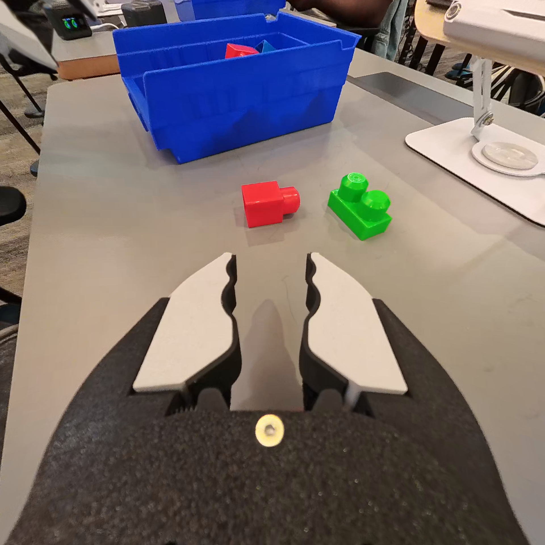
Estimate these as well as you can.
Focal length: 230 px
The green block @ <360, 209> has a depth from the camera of 224 mm.
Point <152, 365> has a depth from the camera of 67 mm.
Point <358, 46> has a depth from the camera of 1017 mm.
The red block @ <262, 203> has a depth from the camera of 223 mm.
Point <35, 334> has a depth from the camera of 180 mm.
